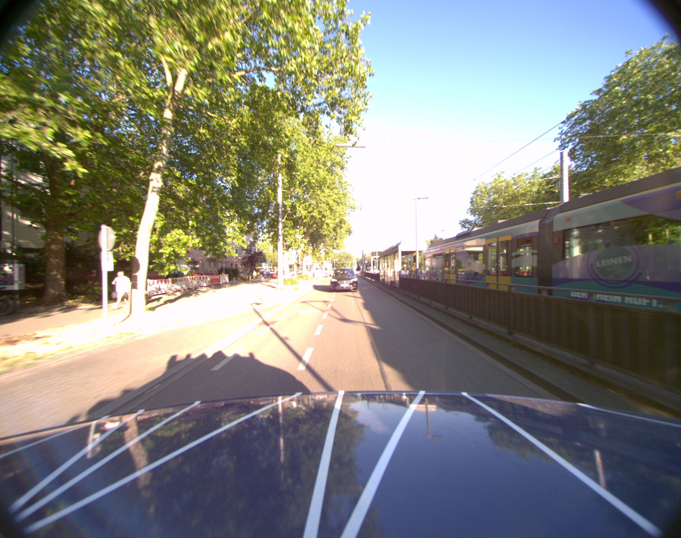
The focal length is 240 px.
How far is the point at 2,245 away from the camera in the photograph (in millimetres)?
12795

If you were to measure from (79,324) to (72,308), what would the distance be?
421cm

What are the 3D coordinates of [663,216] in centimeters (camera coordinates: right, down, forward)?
(565, -96, 420)

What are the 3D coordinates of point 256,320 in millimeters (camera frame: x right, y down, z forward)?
(-2844, 1624, 7938)

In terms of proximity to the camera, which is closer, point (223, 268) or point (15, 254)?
point (15, 254)

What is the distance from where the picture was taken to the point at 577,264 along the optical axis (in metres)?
5.80

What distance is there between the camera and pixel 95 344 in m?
5.02

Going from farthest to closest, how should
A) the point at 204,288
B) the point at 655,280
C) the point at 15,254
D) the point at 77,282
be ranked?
the point at 204,288
the point at 15,254
the point at 77,282
the point at 655,280

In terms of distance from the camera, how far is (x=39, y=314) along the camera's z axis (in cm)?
952

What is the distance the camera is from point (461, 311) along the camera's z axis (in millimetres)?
6264

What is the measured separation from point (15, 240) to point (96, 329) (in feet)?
44.5

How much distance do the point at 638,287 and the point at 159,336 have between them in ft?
33.6

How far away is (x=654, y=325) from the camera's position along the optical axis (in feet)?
14.2

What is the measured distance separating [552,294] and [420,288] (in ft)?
13.4

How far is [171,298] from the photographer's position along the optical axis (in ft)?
49.5

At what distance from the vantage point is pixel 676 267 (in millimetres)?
4040

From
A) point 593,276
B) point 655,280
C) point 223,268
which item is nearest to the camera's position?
point 655,280

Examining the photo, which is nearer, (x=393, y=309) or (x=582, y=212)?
(x=582, y=212)

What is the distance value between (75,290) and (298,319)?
12684mm

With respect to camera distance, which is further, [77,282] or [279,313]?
[77,282]

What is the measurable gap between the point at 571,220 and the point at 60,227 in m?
17.4

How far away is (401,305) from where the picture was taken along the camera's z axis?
10330mm

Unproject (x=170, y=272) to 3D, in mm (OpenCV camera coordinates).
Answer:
(-6939, 33, 9700)
